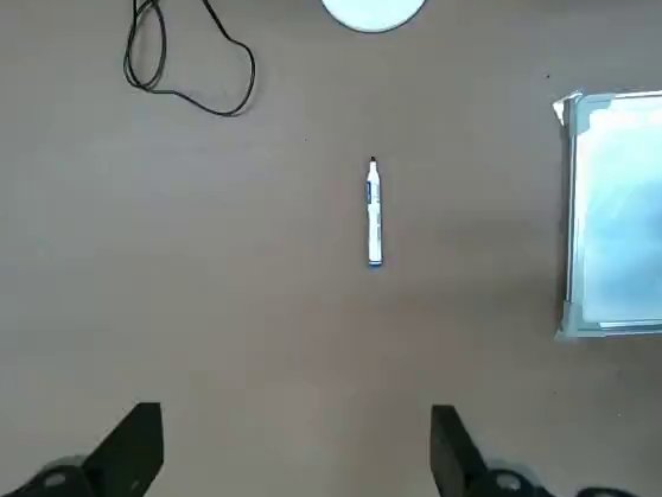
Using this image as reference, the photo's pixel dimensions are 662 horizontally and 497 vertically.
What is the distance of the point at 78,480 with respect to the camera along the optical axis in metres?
0.094

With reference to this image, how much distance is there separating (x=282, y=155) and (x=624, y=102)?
40.7cm

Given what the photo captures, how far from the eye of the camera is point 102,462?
0.344ft

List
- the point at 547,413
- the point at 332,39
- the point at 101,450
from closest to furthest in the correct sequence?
1. the point at 101,450
2. the point at 332,39
3. the point at 547,413

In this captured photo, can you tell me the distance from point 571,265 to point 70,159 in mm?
647

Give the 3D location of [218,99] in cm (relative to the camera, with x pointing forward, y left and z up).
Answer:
(57.2, 13.9, 18.5)

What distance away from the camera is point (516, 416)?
60.9 centimetres

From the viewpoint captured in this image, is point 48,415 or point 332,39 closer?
point 332,39

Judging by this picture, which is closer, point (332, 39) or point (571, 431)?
point (332, 39)

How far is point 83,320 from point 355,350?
371mm

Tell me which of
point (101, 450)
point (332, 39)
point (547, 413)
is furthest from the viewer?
point (547, 413)

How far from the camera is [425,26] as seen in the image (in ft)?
1.809

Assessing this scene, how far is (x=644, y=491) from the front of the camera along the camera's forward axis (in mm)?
617

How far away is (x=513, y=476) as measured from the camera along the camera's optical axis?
0.095 meters

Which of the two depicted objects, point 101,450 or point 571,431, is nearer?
point 101,450

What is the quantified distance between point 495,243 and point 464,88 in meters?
0.193

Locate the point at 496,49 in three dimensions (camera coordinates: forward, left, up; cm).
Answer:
(55.2, -19.6, 23.6)

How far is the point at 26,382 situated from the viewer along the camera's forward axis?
630 mm

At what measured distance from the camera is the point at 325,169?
1.897ft

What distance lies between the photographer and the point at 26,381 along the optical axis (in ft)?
2.067

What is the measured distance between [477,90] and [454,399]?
0.394m

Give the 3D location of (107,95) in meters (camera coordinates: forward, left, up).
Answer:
(0.576, 0.281, 0.192)

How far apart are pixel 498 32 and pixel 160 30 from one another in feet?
1.332
